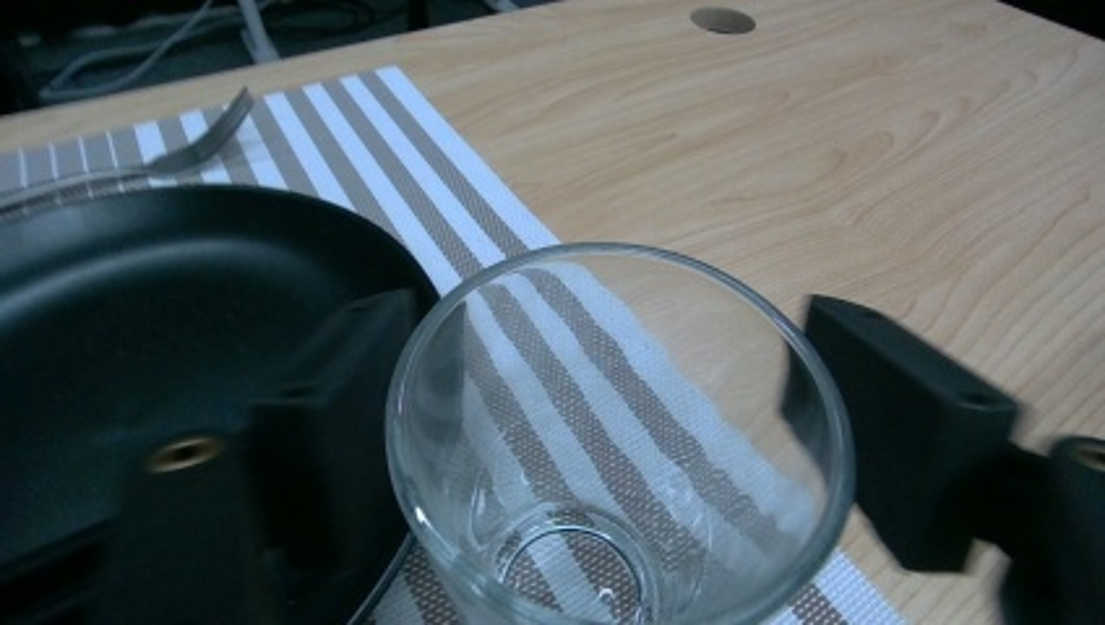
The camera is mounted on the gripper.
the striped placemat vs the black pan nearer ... black pan
